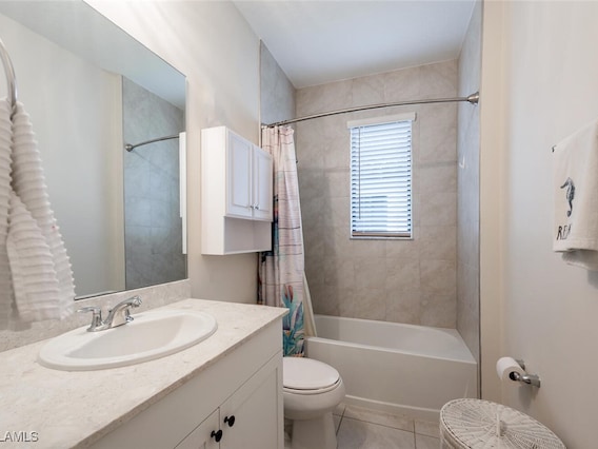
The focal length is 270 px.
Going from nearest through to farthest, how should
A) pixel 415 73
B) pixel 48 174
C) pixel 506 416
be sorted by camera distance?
1. pixel 48 174
2. pixel 506 416
3. pixel 415 73

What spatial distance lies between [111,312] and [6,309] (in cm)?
66

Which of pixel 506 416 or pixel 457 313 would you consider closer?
pixel 506 416

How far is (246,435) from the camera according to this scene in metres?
0.90

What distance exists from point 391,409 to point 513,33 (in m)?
2.33

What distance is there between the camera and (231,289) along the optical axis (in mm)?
1764

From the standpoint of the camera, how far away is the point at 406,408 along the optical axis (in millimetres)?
1800

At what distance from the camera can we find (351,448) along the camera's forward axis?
5.08ft

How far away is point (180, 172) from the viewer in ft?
4.51

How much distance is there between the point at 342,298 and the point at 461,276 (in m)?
1.05

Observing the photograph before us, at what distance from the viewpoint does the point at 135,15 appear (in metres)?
1.15

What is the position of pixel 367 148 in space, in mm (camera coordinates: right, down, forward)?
(661, -728, 2609)

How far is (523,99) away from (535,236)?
66 cm

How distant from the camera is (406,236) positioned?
2.46 meters

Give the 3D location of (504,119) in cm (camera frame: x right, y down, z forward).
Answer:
(117, -59, 154)

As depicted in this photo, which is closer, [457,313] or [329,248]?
[457,313]

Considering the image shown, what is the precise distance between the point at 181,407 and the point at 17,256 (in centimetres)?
49

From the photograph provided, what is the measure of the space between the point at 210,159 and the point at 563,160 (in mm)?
1466

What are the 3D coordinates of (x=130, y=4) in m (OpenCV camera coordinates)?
(-0.69, -0.90, 1.13)

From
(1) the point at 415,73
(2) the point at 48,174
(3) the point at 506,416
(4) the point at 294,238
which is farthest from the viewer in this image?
(1) the point at 415,73

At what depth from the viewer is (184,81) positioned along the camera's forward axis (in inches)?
54.6

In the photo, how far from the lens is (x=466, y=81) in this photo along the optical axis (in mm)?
2005

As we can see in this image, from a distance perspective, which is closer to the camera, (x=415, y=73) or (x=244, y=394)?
(x=244, y=394)
